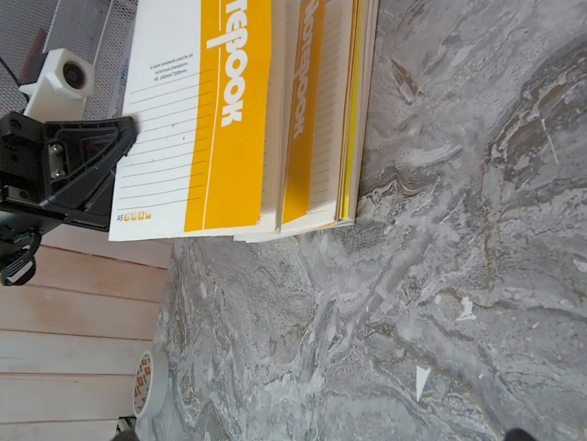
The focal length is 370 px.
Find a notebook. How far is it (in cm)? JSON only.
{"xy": [247, 87], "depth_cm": 23.8}
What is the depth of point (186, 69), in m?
0.270
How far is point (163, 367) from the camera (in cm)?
56.4
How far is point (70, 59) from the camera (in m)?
0.309
